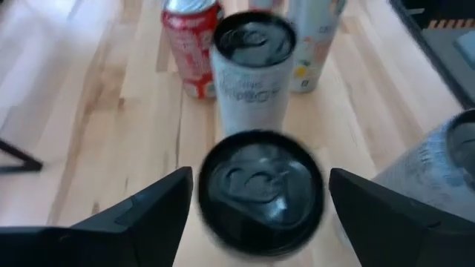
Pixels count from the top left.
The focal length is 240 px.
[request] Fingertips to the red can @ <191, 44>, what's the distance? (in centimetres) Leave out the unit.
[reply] 18.2
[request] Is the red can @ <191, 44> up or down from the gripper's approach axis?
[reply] up
